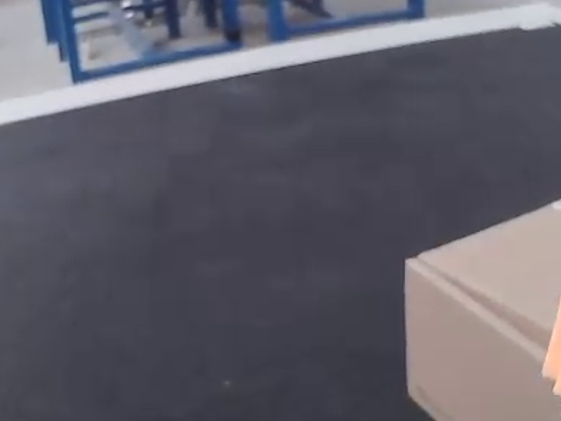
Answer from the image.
Of the point at <67, 39> and the point at <246, 139>, the lower depth value goes to the point at <246, 139>.
The camera's distance to the point at <99, 166> comes out to 77.7cm.
Of the box at pixel <543, 308> and the point at <135, 33>, the more distant from the viewpoint is the point at <135, 33>.
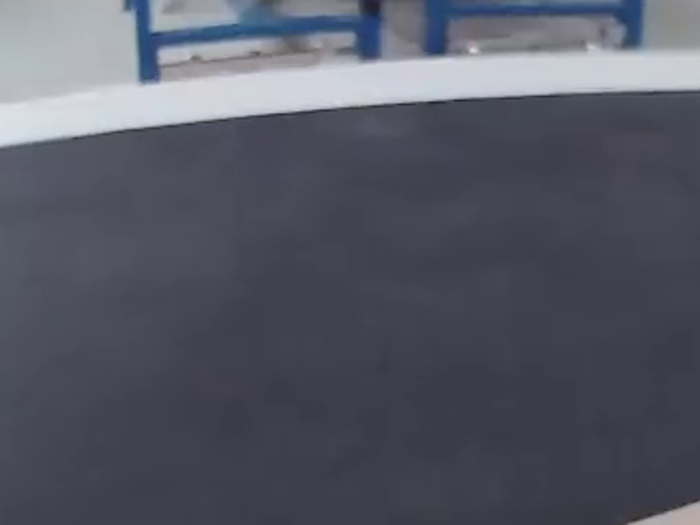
Of the point at <653, 430> and the point at <199, 0>, the lower depth value goes to the point at <653, 430>.
The camera's distance to the point at <189, 426> comes out to 54.8cm.
Of the point at <138, 432> and the point at <74, 68>, the more distant from the viewpoint is the point at <74, 68>.
